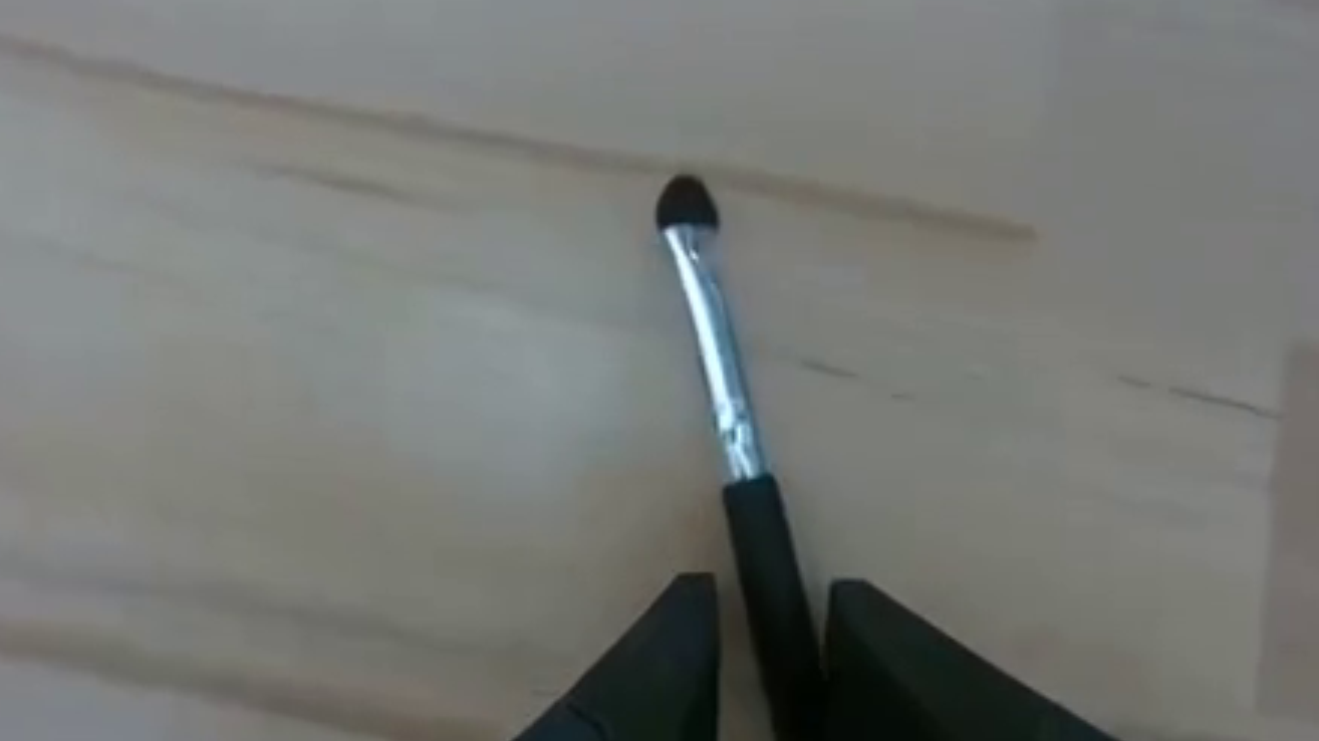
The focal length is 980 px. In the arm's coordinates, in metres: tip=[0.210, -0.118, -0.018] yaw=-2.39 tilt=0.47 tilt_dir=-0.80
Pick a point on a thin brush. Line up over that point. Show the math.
Thin brush: pixel (721, 393)
Spot straight below the gripper: (771, 609)
Offset right in the image ≈ -0.006 m
Offset up in the image ≈ 0.023 m
Image right, in the arm's axes = (cos(yaw), sin(yaw)) = (cos(-2.39), sin(-2.39)) = (-0.731, -0.683)
Image up, in the arm's axes = (-sin(yaw), cos(yaw)) = (0.683, -0.731)
Move = offset right × image right + offset up × image up = -0.006 × (-0.731, -0.683) + 0.023 × (0.683, -0.731) = (0.020, -0.013) m
Goal = tip + move = (0.210, -0.118) + (0.020, -0.013) = (0.230, -0.131) m
Length of the move = √(0.020² + (-0.013)²) = 0.024 m
Already lined up (within 0.02 m)? 0.024 ≥ 0.02, so no
